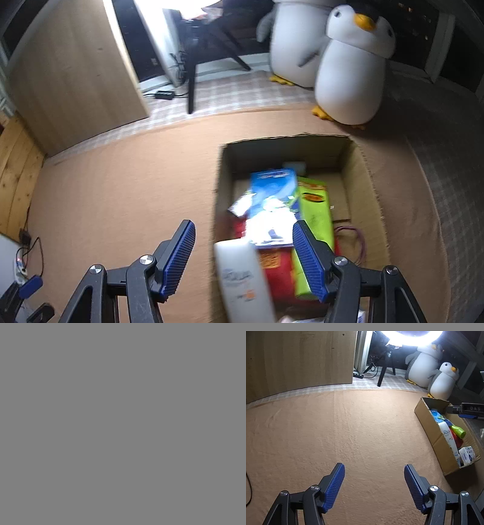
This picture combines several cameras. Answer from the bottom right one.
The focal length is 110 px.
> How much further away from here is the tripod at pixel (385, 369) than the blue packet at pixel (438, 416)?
approx. 0.110 meters
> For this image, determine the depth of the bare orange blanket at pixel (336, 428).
approx. 0.301 meters
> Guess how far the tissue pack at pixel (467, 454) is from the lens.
approx. 0.224 meters
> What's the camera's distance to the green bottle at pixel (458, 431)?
approx. 0.261 meters
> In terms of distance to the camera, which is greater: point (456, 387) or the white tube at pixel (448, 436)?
point (456, 387)
